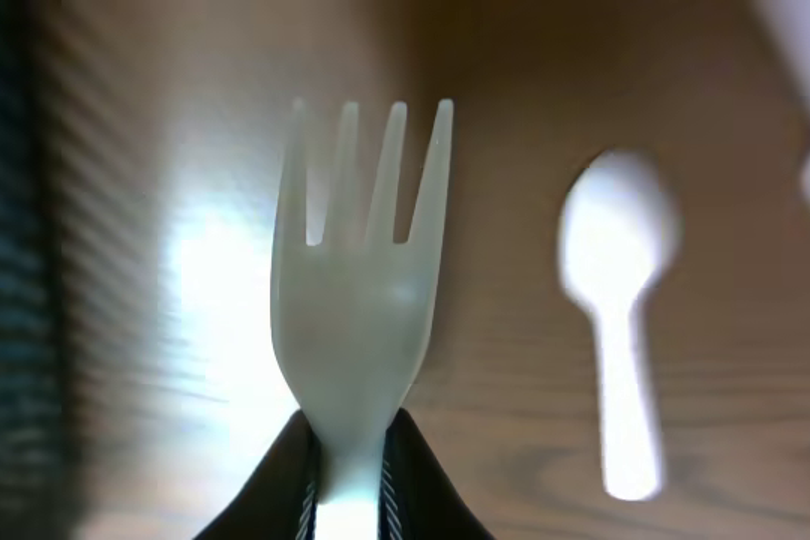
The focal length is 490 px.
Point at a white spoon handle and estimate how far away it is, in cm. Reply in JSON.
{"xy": [627, 410], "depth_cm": 20.0}
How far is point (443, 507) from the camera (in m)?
0.062
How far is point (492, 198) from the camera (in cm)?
15.9
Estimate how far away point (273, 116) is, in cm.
14.7
